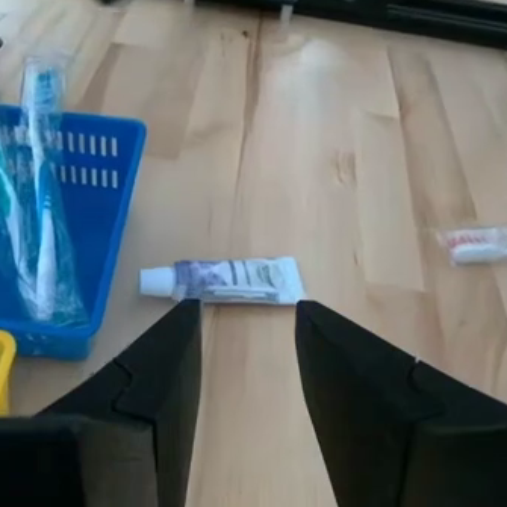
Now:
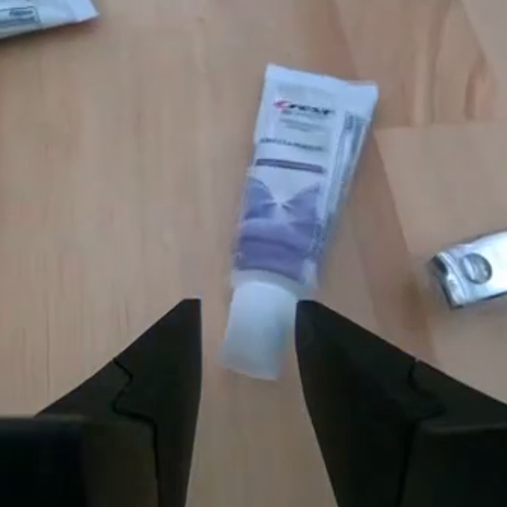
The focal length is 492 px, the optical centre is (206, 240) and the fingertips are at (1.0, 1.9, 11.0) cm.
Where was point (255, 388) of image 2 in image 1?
out of view
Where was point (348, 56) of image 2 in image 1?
[447, 361]
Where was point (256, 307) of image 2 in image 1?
out of view
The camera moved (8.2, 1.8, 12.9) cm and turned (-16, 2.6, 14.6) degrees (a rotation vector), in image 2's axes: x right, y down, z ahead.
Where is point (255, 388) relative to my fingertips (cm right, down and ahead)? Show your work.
Match in image 1: out of view, so can't triangulate
Estimated depth ~ 12.4 cm
Right of the camera = (x - centre x) * depth / focal length = (255 - 206) * 12.4 / 492 = 1.2 cm
Down from the camera = (y - centre y) * depth / focal length = (388 - 240) * 12.4 / 492 = 3.7 cm
From the fingertips = (right, down, depth) - fingertips = (1.2, 3.7, 12.4) - (1.0, 1.9, 11.0) = (0.2, 1.8, 1.4) cm
Would closing now pinch that exact spot? no
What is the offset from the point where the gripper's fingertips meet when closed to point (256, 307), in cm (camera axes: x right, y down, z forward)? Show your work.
Match in image 1: out of view, so can't triangulate
Estimated depth ~ 11.6 cm
Right of the camera = (x - centre x) * depth / focal length = (256 - 206) * 11.6 / 492 = 1.2 cm
Down from the camera = (y - centre y) * depth / focal length = (307 - 240) * 11.6 / 492 = 1.6 cm
From the fingertips = (right, down, depth) - fingertips = (1.2, 1.6, 11.6) - (1.0, 1.9, 11.0) = (0.2, -0.3, 0.6) cm
Would closing now pinch that exact spot? maybe
